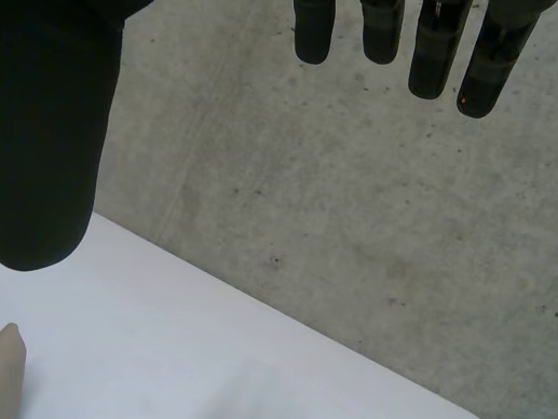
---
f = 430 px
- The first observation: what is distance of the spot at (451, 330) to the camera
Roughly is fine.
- 676 millimeters
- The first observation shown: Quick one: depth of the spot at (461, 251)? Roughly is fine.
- 658 millimeters
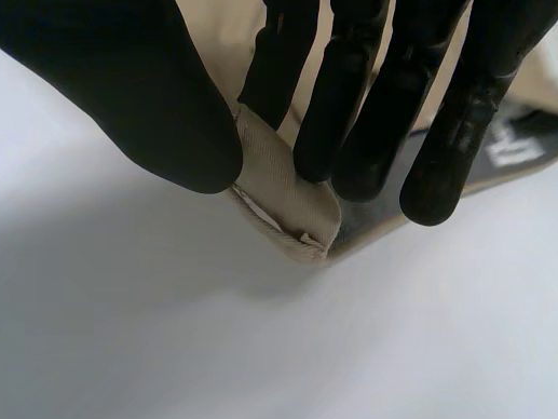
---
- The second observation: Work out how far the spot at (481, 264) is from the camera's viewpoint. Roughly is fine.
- 269 millimeters
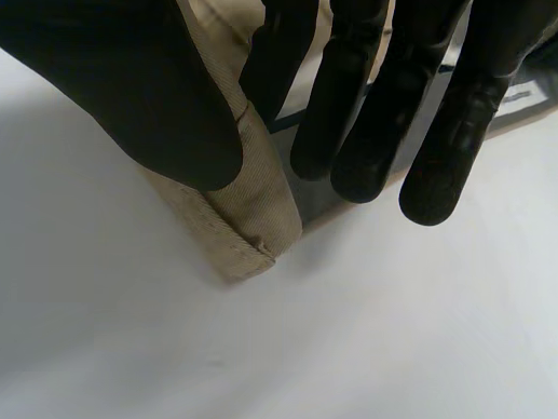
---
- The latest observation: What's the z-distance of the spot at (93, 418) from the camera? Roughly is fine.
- 136 millimeters
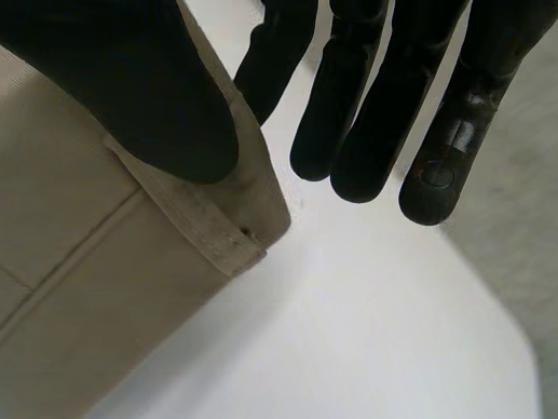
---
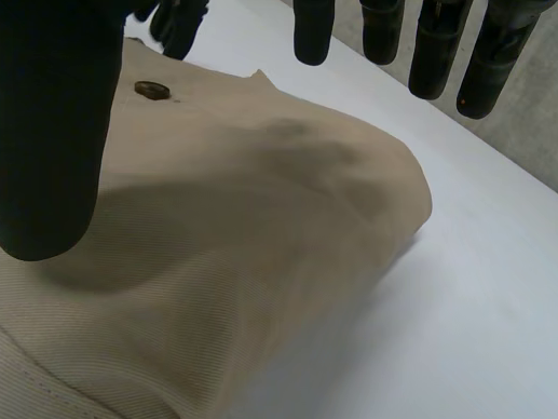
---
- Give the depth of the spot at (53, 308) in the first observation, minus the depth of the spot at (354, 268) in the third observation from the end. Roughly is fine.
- 292 millimeters
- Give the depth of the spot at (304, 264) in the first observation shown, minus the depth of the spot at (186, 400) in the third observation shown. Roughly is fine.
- 568 millimeters
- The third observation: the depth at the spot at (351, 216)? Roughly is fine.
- 195 millimeters
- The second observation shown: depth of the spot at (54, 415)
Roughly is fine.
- 157 millimeters
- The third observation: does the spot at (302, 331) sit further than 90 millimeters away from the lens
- yes
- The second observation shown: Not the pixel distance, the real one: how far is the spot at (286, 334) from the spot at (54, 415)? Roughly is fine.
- 96 millimeters
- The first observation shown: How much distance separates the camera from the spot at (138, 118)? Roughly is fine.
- 746 millimeters
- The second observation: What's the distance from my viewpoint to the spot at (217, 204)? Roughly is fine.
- 204 millimeters
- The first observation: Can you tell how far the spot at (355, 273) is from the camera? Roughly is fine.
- 700 millimeters
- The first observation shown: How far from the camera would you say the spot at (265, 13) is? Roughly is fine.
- 678 millimeters
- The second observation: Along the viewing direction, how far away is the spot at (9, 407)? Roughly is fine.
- 152 millimeters
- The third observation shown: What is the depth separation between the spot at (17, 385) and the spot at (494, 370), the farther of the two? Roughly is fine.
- 83 millimeters
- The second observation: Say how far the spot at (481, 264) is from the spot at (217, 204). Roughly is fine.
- 177 millimeters
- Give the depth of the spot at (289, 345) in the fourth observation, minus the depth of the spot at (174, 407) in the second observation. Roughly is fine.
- 125 millimeters
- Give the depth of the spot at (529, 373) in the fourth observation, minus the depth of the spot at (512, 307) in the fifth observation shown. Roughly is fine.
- 301 millimeters
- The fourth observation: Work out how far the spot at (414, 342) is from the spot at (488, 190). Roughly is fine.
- 323 millimeters
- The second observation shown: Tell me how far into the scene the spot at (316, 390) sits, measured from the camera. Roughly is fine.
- 192 millimeters
